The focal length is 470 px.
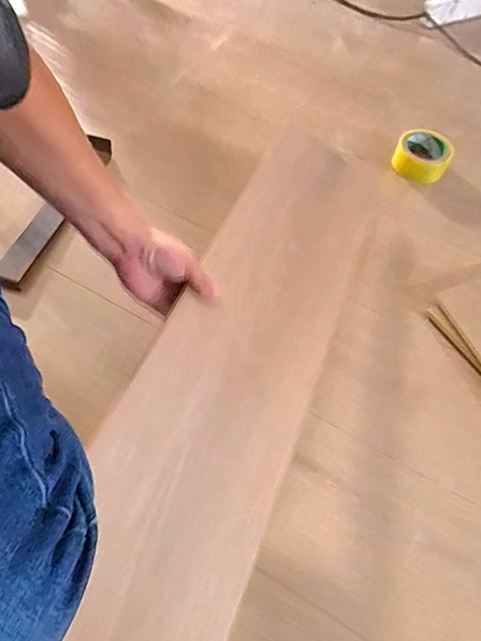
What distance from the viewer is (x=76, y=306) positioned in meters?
0.739

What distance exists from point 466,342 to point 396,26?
3.491 ft

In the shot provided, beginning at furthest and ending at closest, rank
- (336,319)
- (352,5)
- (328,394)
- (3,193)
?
(352,5), (3,193), (336,319), (328,394)

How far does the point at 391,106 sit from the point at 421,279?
49.7 cm

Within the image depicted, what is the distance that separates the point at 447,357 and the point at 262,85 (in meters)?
0.714

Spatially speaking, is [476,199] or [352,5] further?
[352,5]

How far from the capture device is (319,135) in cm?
90.0

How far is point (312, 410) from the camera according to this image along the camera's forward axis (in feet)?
2.144

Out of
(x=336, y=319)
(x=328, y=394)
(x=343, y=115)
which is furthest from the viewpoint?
(x=343, y=115)

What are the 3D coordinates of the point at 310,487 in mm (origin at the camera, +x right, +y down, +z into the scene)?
(90, 216, 601)

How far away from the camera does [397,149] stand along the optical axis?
36.51 inches

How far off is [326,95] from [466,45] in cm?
48.0

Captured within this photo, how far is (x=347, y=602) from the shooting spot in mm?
538

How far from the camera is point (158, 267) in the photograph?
0.550 m

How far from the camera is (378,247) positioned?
2.763 feet

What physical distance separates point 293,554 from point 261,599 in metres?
0.062

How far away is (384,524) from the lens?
1.917ft

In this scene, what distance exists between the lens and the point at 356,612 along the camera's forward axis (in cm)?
53.3

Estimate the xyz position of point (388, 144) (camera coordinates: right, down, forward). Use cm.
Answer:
(30.6, -36.2, 96.2)

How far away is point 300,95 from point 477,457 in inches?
31.15

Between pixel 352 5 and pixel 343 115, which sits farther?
pixel 352 5

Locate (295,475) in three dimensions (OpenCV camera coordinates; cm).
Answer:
(7.2, 20.1, 60.8)
